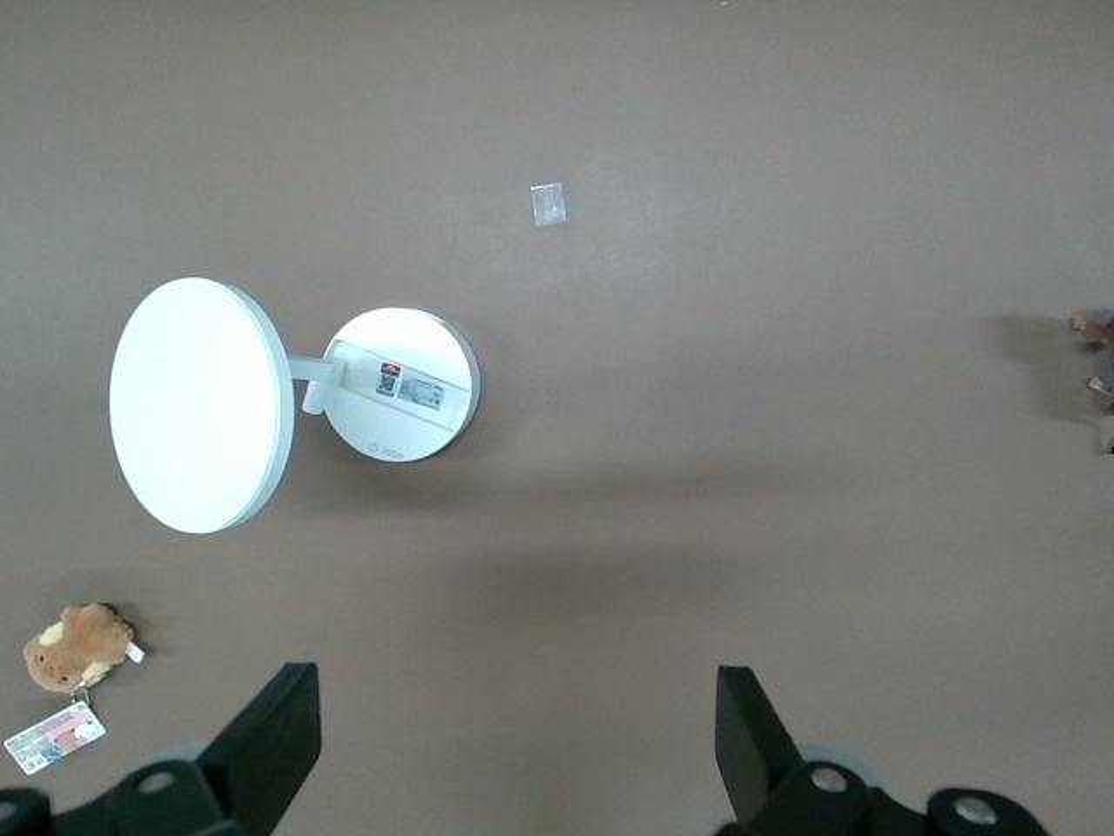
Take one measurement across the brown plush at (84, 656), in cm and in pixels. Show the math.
True span ≈ 5.6 cm
Edge pixels: (56, 625), (103, 676)
Apparent span = √((103 - 56)² + (676 - 625)²) = 69 px
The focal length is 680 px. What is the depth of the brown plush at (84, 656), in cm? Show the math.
Depth = focal length · true span / apparent span = 680 · 5.6 / 69 = 55.2 cm
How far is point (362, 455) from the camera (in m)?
0.55
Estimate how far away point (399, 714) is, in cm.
58.0
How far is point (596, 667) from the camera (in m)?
0.57
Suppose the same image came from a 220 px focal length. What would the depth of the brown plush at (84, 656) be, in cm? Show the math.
Depth = focal length · true span / apparent span = 220 · 5.6 / 69 = 17.9 cm
